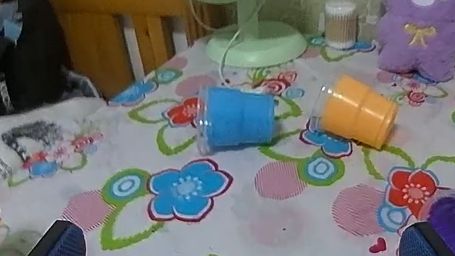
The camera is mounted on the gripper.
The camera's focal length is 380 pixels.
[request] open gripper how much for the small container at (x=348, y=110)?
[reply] About 6.2 centimeters.
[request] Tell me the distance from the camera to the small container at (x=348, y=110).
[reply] Somewhere near 38.2 centimeters.
